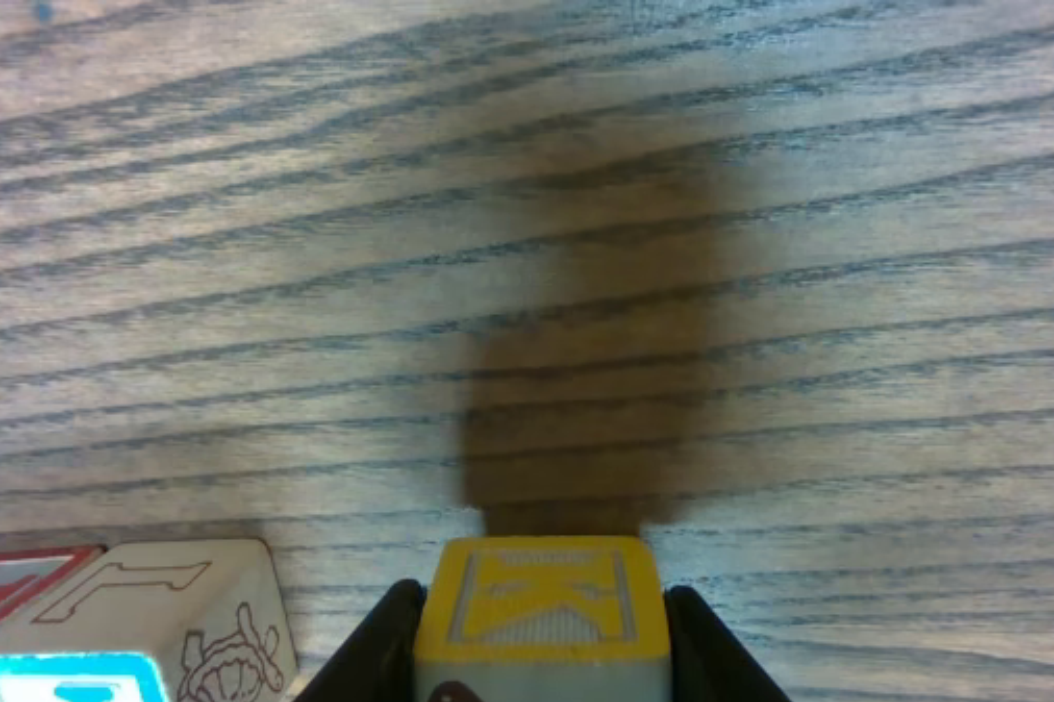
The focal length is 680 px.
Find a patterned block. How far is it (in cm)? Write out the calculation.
Location: (542, 642)
Endpoints: (417, 643), (667, 643)
Size in the image = 667 - 417 = 250 px
Physical size: about 2.9 cm
Depth = focal length * physical size / size in the image = 680 * 2.9 / 250 = 7.9 cm
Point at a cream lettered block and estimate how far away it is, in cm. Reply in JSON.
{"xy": [144, 663], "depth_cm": 9.1}
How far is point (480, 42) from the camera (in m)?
0.09
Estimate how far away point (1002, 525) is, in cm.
10.7
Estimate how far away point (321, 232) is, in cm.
10.3
